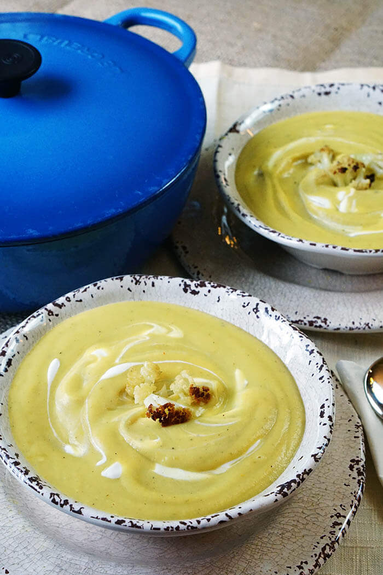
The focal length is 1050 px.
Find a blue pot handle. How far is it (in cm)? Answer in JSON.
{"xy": [163, 24], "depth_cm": 86.7}
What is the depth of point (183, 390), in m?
0.647
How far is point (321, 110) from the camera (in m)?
0.904
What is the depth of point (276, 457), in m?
0.629
